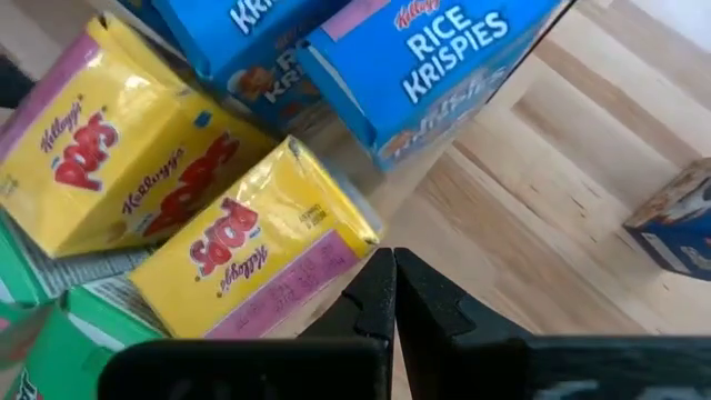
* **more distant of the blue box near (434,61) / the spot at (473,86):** the spot at (473,86)
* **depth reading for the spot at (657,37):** 0.258 meters
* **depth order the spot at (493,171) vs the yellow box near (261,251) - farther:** the spot at (493,171)
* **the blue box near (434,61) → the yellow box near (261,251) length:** 0.074 meters
